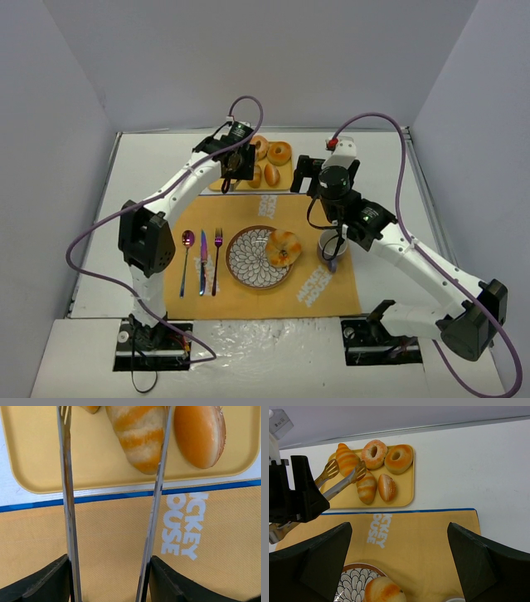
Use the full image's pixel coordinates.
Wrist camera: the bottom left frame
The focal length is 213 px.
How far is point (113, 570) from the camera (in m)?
0.304
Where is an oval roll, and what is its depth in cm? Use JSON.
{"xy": [198, 430], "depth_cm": 22.1}
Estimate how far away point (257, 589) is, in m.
0.308
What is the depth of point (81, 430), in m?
0.261
